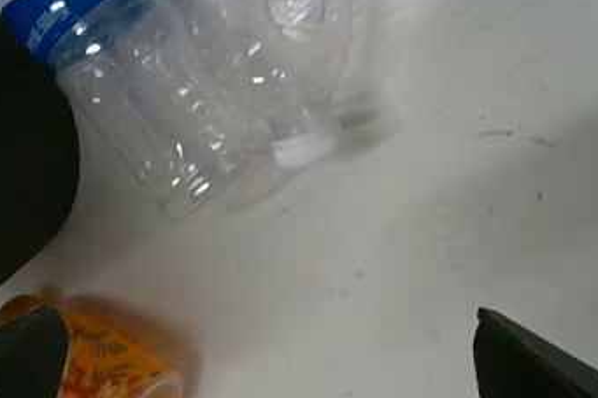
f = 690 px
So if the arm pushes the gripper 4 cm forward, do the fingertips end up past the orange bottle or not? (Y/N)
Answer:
N
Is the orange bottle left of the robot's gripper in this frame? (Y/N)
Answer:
Y
